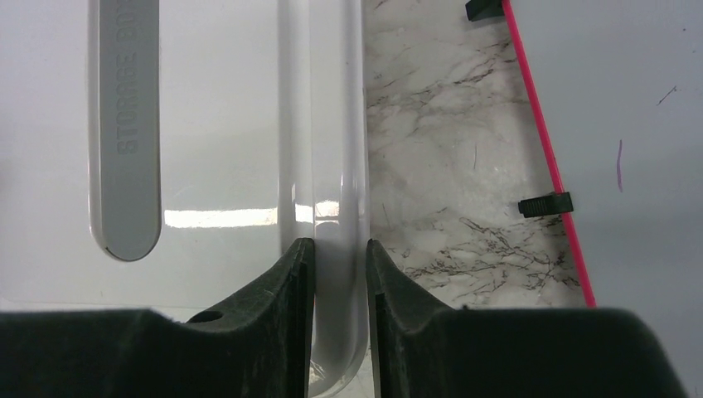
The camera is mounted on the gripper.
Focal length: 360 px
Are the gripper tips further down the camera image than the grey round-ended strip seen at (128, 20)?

Yes.

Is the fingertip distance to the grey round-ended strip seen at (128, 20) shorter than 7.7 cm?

No.

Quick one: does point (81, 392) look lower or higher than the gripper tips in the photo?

Lower.

